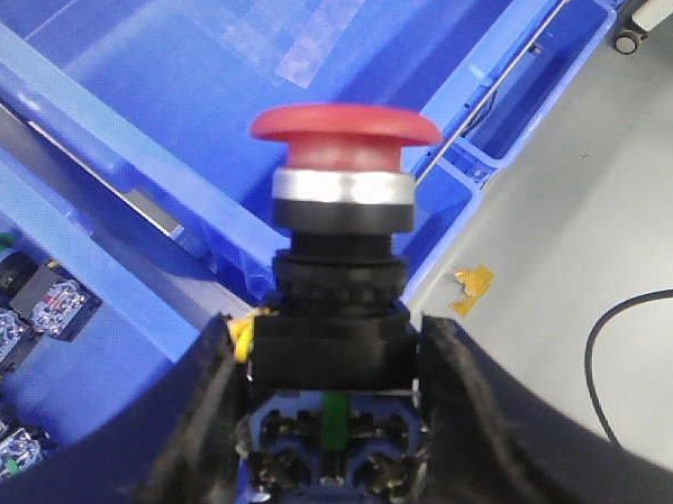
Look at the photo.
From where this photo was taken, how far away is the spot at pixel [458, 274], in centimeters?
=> 125.0
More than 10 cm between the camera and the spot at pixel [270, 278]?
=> yes
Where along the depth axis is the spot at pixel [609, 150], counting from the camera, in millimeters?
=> 1394
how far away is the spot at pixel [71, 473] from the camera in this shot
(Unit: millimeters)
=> 64
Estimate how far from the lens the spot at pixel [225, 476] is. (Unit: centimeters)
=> 10.1
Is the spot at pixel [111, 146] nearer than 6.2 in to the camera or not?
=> no
